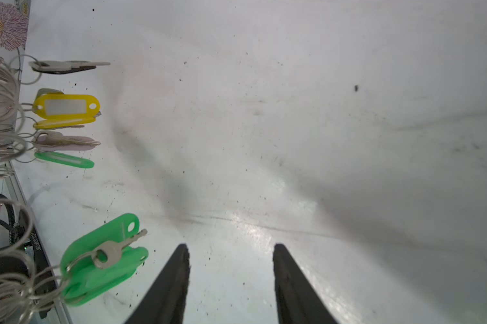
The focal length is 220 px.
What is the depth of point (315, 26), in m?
0.119
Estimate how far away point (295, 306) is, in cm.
6.5
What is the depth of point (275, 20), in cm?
13.3
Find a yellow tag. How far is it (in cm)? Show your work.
Position in the image: (54, 106)
Endpoints: (66, 94), (66, 118)
Span in pixels = 118 − 94 = 24 px
Real span ≈ 1.7 cm
Distance from the camera = focal length × real span ÷ span in pixels = 220 × 1.7 ÷ 24 = 15.6 cm
